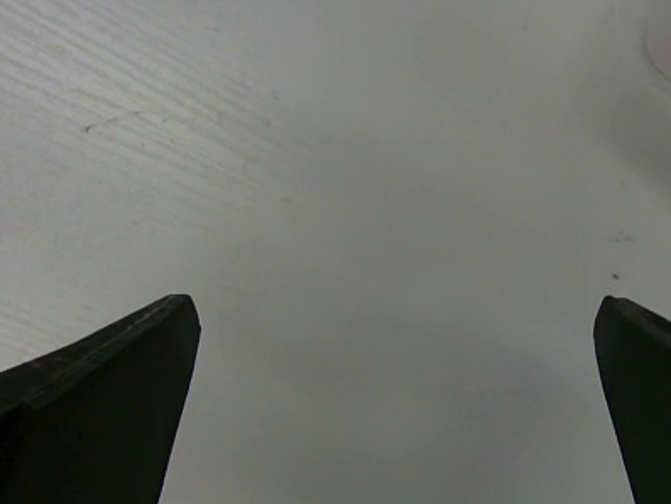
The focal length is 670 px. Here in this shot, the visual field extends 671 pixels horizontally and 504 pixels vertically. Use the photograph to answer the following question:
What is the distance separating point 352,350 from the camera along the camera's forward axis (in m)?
0.26

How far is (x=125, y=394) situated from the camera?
117 millimetres

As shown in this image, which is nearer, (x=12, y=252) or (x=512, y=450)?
(x=12, y=252)

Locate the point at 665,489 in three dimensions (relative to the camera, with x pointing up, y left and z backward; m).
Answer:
(-0.039, -0.054, -0.107)

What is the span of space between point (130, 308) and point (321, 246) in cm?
7.2

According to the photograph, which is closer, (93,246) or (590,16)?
(93,246)

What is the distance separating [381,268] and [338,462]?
77 mm

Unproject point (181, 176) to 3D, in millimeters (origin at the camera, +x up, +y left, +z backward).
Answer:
(28, 55, -246)

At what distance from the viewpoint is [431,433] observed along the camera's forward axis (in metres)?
0.27

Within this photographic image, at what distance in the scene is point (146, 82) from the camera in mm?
242

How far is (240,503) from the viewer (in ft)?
0.84

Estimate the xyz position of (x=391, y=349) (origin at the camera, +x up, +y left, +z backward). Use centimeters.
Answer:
(-3.8, -2.2, -26.2)

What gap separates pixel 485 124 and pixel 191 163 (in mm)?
116

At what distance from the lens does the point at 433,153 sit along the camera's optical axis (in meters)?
0.26

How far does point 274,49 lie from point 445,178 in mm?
82

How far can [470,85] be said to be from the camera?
0.858 ft

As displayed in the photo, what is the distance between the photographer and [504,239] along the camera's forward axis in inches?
10.53

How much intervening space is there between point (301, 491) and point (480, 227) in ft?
0.41

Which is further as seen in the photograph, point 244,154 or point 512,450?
point 512,450

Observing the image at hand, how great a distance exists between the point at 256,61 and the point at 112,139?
0.06 metres

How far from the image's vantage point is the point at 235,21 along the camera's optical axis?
24.6cm
